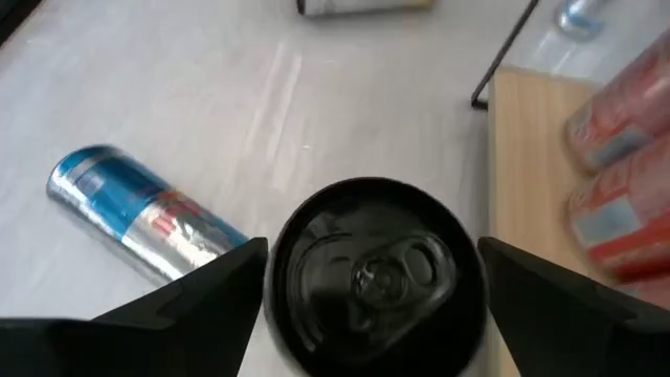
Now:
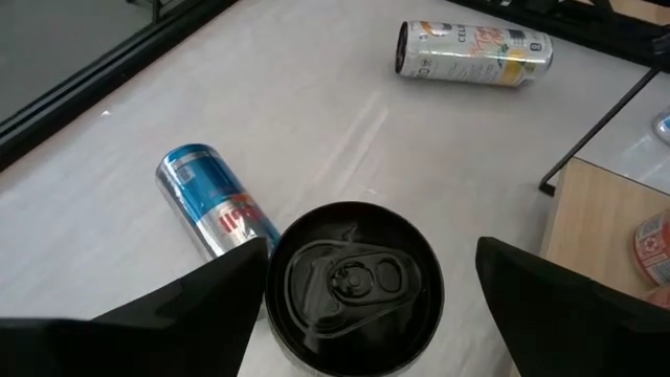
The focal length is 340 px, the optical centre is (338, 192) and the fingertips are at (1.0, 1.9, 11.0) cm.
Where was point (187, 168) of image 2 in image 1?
[90, 176]
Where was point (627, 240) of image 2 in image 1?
[561, 134]
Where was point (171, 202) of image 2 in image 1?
[78, 222]
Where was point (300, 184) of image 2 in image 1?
[230, 162]
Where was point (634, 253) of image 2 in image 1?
[570, 147]
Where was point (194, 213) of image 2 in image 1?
[114, 227]
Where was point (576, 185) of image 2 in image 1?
[507, 95]
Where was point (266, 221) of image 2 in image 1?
[206, 214]
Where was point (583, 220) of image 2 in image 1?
[521, 126]
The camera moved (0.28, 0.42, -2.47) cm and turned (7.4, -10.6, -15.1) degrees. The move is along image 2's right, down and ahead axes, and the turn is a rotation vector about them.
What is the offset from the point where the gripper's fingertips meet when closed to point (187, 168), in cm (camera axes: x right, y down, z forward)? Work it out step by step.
Same point in image 1: (90, 176)
Lens distortion: small, but the point shifts too little to triangulate reliably
Estimated depth ≈ 25.0 cm
Right of the camera = (x - centre x) · depth / focal length = (187 - 338) · 25.0 / 340 = -11.1 cm
Down from the camera = (y - centre y) · depth / focal length = (168 - 192) · 25.0 / 340 = -1.8 cm
Offset = (right, down, depth) - fingertips = (-11.1, -1.8, 25.0) - (1.0, 1.9, 11.0) = (-12.1, -3.7, 14.0) cm
Would the fingertips close on that exact spot? no
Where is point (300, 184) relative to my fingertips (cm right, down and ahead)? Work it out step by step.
Same point in image 1: (230, 162)
Lens distortion: small
Corrected for the turn = (230, 162) rotated by (-7.4, 10.6, 15.1) degrees = (301, 188)
Parallax in y = 188 - 184 = 4 px, too small to triangulate
Estimated depth ≈ 31.1 cm
Right of the camera = (x - centre x) · depth / focal length = (300 - 338) · 31.1 / 340 = -3.5 cm
Down from the camera = (y - centre y) · depth / focal length = (184 - 192) · 31.1 / 340 = -0.7 cm
Offset = (right, down, depth) - fingertips = (-3.5, -0.7, 31.1) - (1.0, 1.9, 11.0) = (-4.5, -2.6, 20.1) cm
Would the fingertips close on that exact spot? no
